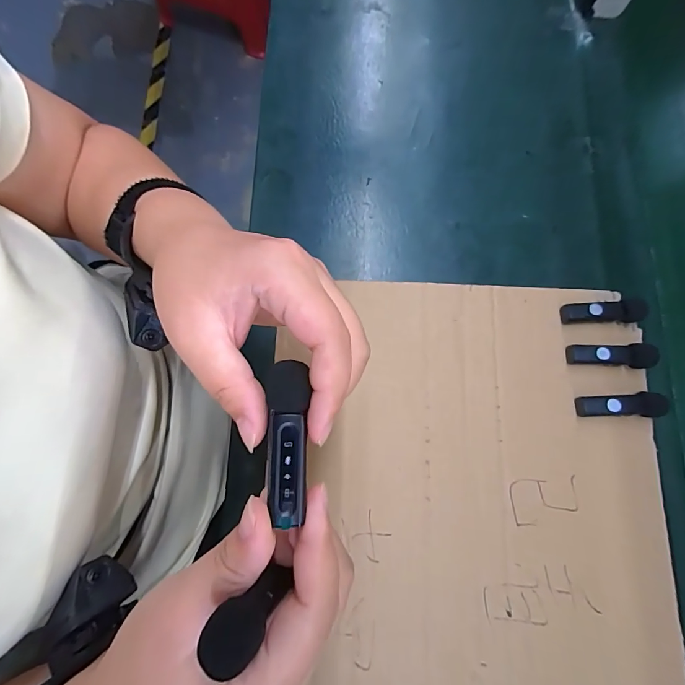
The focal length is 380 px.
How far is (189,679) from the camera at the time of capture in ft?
0.460

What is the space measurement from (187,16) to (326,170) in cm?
136.9

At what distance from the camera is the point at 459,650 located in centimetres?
26.3

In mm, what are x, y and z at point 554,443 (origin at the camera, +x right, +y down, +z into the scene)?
(164, 77, 286)

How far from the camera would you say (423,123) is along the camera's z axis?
394mm

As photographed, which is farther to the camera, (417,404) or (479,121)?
(479,121)

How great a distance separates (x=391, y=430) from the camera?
29.3cm

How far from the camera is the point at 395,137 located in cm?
39.4

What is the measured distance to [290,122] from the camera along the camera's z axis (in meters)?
0.401

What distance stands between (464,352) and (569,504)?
13.6cm

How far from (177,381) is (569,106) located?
1.641ft

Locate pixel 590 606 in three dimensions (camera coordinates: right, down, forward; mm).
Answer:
(176, 186, 264)

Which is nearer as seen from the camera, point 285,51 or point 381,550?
point 381,550

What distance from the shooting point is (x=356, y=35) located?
42.2 centimetres

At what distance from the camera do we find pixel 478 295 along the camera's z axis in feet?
1.020

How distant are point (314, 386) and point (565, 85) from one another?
47.4 centimetres

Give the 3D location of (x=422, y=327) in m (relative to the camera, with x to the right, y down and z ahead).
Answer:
(0.066, -0.013, 0.305)

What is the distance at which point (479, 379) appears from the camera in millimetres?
298

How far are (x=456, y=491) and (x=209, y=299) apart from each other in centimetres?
22.6

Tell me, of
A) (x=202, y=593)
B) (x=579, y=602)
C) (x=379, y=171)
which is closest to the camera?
(x=202, y=593)

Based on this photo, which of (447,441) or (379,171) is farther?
(379,171)

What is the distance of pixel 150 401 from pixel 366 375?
18.0 cm

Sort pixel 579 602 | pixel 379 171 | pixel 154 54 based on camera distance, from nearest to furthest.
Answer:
1. pixel 579 602
2. pixel 379 171
3. pixel 154 54
